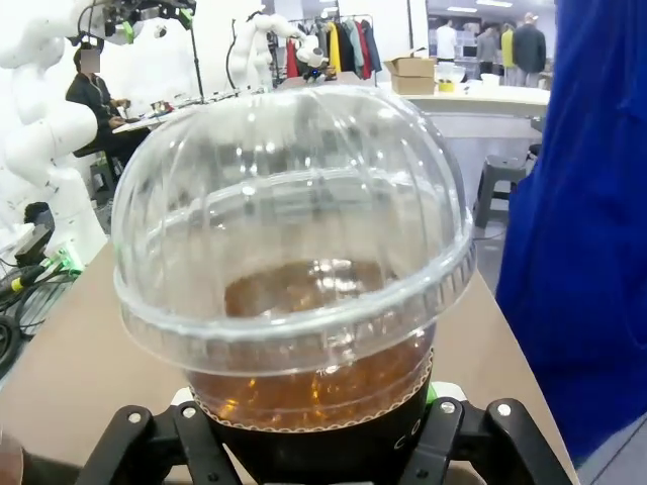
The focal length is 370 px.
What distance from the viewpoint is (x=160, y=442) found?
0.088m

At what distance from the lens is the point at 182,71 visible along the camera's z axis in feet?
7.526

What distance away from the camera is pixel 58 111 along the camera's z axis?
2.130 feet

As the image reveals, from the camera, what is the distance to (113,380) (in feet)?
1.054

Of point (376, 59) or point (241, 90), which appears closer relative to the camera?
point (241, 90)

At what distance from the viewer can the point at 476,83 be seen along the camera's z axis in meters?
1.797

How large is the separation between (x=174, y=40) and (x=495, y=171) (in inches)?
93.00

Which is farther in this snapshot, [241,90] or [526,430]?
[241,90]

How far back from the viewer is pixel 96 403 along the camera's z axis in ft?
0.966

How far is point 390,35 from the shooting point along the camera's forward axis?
162.74 inches

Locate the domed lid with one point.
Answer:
(293,218)

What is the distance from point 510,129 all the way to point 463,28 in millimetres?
1859

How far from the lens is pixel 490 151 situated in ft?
11.659

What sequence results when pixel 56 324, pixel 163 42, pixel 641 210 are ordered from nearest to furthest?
pixel 641 210, pixel 56 324, pixel 163 42

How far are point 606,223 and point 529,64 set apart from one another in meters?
5.929

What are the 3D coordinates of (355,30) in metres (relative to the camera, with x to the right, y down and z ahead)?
(0.339, -2.415, 3.514)

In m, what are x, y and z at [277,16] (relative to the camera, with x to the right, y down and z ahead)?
(-0.305, -1.525, 2.035)

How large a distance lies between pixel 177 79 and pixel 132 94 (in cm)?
34.8
